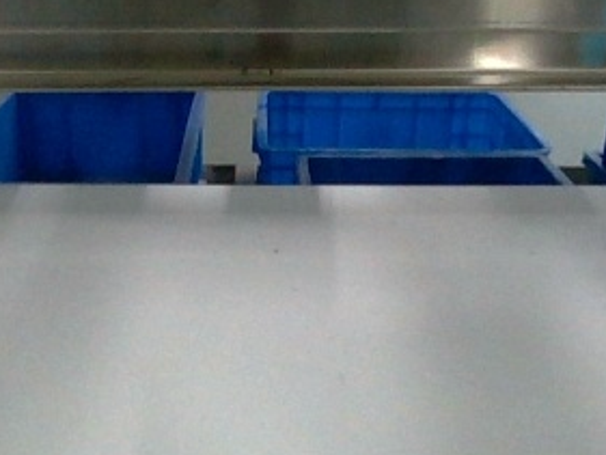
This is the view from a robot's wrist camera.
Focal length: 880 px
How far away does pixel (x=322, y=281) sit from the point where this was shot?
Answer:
18 inches.
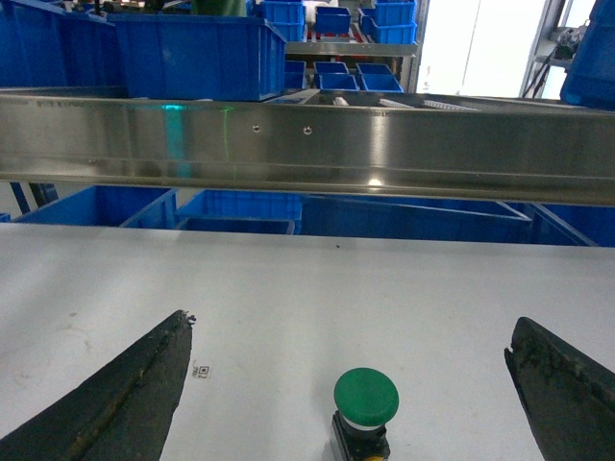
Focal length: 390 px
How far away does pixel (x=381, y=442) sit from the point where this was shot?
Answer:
9 inches.
